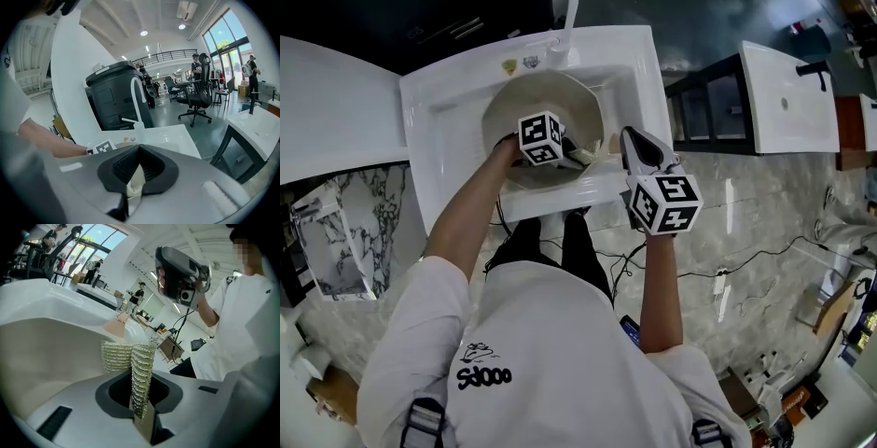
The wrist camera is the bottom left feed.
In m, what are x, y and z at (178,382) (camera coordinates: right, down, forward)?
(0.041, 0.048, 0.052)

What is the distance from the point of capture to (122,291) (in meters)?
3.684

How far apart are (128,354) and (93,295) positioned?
623 mm

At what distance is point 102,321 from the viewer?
0.614 ft

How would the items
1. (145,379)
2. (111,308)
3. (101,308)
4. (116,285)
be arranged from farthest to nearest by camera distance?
(116,285)
(111,308)
(101,308)
(145,379)

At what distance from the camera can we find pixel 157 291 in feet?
15.081

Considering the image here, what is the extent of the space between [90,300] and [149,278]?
5.181 m

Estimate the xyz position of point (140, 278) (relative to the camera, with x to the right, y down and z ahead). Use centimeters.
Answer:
(15.8, -383.8, 355.2)

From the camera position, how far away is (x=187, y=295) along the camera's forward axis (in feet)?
0.420

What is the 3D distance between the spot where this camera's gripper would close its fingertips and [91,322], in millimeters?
186

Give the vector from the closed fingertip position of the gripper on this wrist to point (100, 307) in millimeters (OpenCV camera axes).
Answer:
(-139, -152, 90)

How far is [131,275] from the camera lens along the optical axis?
3.213 meters

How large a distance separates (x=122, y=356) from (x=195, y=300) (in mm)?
211

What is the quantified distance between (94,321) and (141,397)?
0.700 ft

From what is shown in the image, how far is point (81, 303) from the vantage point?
6.01 inches

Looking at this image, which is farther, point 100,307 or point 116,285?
point 116,285

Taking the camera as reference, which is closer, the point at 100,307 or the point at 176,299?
the point at 176,299

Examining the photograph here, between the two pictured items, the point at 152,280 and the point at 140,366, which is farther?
the point at 152,280

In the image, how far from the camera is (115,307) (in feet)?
1.878

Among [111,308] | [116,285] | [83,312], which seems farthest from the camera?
[116,285]

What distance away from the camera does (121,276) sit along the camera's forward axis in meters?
3.077

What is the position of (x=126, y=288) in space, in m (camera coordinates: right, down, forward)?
(-0.774, -3.094, 3.653)

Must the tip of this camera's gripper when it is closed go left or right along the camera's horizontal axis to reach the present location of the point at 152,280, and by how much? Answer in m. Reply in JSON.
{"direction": "right", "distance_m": 0.978}

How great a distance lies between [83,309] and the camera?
0.495 ft

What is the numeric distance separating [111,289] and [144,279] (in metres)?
2.336

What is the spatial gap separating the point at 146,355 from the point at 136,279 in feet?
16.547

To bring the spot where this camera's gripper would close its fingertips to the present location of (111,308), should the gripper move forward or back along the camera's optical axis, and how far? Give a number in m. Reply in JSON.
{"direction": "forward", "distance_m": 0.452}
